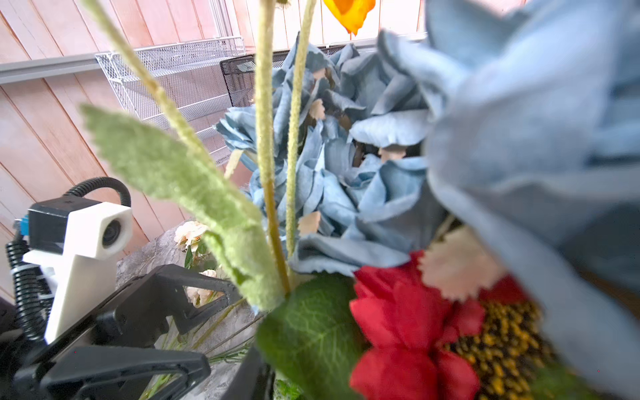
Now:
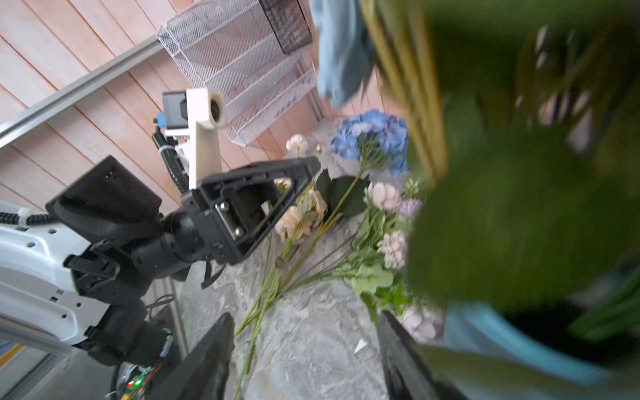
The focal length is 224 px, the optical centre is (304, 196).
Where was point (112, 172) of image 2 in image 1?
moved
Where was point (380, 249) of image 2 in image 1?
hidden
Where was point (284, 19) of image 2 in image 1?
[242, 85]
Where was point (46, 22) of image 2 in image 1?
out of view
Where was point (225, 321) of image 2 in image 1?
on the gripper
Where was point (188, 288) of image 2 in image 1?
hidden
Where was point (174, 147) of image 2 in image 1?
moved
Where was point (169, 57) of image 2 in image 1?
[104, 77]
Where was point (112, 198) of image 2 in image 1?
moved
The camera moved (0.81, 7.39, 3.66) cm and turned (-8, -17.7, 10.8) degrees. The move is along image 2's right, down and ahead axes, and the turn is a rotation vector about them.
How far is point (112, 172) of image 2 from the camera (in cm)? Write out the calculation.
Match in image 1: it moved, so can't triangulate
Depth ≈ 19.7 cm
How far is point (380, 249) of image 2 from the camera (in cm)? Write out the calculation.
Match in image 1: hidden, so can't triangulate
Depth ≈ 27.5 cm
